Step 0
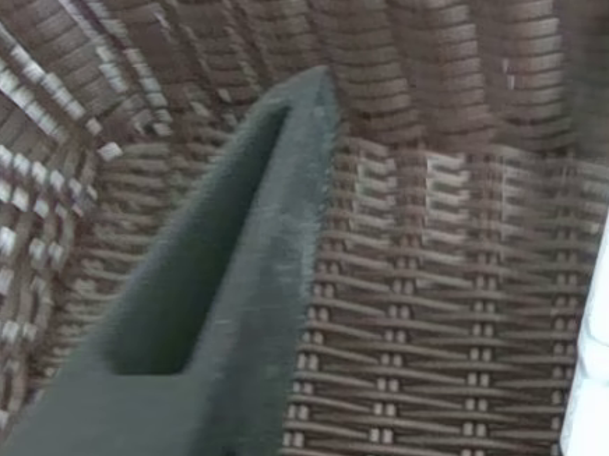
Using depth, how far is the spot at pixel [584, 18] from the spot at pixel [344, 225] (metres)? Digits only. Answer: 0.085
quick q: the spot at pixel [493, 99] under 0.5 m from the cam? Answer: yes
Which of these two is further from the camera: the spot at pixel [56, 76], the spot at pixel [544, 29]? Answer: spot at pixel [56, 76]
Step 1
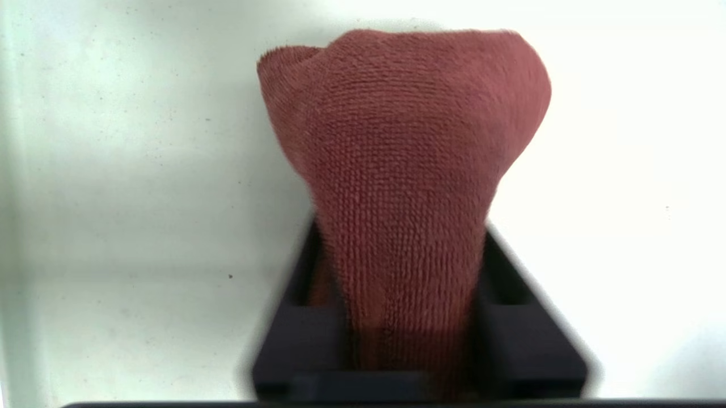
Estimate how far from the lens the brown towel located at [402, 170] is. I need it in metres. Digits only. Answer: 0.077
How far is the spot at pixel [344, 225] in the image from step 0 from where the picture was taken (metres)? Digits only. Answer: 0.243
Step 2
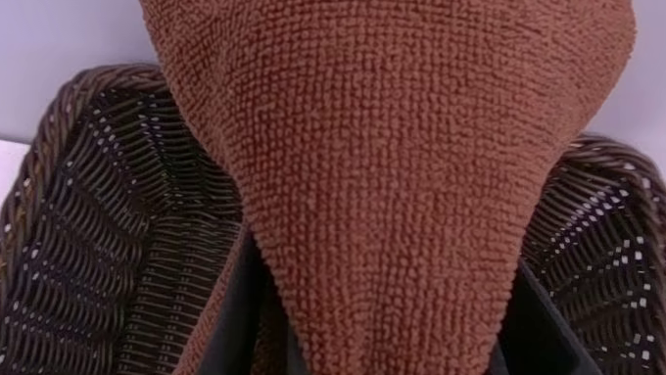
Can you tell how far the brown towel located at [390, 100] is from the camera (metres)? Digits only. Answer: 0.078
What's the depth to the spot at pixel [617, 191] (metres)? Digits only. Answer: 0.308
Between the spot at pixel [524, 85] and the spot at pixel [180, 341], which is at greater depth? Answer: spot at pixel [180, 341]
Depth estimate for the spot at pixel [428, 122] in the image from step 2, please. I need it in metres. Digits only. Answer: 0.079
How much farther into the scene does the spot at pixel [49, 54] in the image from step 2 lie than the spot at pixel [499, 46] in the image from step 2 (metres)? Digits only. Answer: 0.250
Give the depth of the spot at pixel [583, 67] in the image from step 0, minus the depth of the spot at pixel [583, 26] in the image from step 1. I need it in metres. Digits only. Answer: 0.069
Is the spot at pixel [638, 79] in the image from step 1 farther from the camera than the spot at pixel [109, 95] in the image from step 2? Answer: no
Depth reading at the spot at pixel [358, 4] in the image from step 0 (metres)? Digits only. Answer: 0.212
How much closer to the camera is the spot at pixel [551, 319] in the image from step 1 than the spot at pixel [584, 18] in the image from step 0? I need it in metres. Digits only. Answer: 0.125
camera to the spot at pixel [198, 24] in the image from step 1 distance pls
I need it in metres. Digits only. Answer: 0.139
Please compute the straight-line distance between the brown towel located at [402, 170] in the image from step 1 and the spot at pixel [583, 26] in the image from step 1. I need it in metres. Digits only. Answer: 0.117
